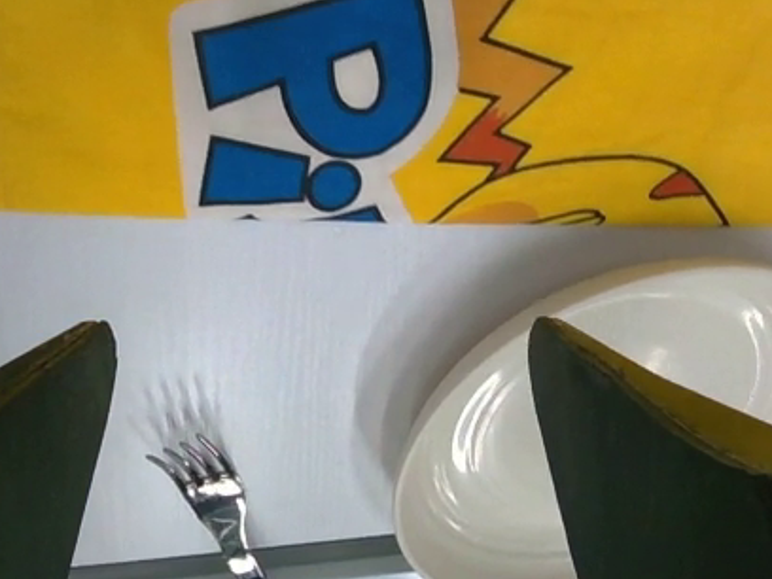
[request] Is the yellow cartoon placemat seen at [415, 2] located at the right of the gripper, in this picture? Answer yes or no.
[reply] yes
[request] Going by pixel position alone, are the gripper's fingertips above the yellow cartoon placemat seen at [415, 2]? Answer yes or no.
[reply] no
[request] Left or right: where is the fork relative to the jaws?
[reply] left
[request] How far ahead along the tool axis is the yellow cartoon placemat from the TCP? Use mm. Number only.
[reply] 102
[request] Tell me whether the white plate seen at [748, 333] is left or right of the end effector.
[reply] right
